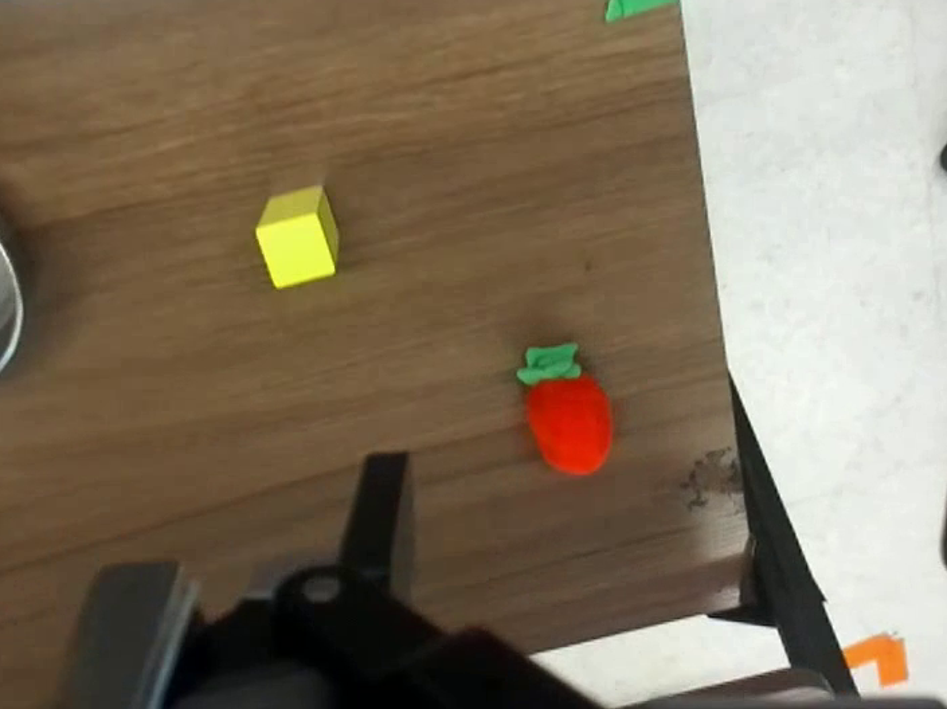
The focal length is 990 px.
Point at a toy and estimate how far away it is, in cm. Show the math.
Position in the image: (296, 226)
Edge pixels: (286, 194), (309, 281)
Apparent span = √((309 − 286)² + (281 − 194)²) = 90 px
Actual span ≈ 4.5 cm
Distance = focal length × actual span ÷ apparent span = 990 × 4.5 ÷ 90 = 49.5 cm
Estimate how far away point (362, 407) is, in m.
0.56
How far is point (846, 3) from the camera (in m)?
1.20
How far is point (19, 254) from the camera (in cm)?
49.5
